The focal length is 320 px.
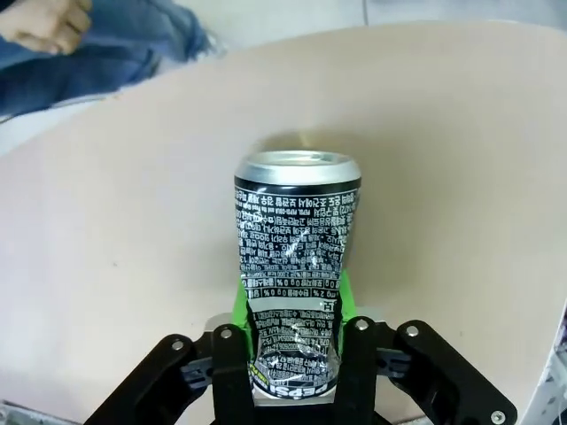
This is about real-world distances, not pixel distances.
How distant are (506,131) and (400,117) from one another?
0.201 ft

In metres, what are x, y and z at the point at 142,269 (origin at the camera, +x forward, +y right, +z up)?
(0.182, -0.086, -0.031)

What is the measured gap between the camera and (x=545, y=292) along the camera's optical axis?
164mm

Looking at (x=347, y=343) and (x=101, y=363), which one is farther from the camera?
(x=101, y=363)

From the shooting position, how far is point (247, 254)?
0.395 feet

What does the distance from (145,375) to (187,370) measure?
0.015 meters

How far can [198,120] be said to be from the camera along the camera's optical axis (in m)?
0.150

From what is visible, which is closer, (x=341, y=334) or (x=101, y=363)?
(x=341, y=334)

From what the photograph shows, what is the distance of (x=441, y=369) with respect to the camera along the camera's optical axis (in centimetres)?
8.2

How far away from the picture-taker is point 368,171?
0.152m

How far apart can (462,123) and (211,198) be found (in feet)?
0.437

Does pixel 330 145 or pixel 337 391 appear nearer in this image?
pixel 337 391

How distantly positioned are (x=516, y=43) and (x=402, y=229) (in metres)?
0.122

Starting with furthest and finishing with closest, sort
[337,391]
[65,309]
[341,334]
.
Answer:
[65,309]
[341,334]
[337,391]

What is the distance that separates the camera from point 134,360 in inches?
8.32

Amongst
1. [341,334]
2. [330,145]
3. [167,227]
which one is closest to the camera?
[341,334]

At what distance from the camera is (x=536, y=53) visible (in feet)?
0.389

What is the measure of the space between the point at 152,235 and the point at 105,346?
116mm

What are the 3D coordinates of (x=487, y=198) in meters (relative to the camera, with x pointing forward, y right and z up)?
(0.149, 0.109, 0.011)

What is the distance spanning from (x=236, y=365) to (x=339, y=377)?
3.2 centimetres

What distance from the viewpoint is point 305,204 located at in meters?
0.110

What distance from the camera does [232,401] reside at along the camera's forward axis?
0.078 m

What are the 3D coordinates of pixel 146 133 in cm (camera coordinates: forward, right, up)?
(15.5, -7.1, 4.5)
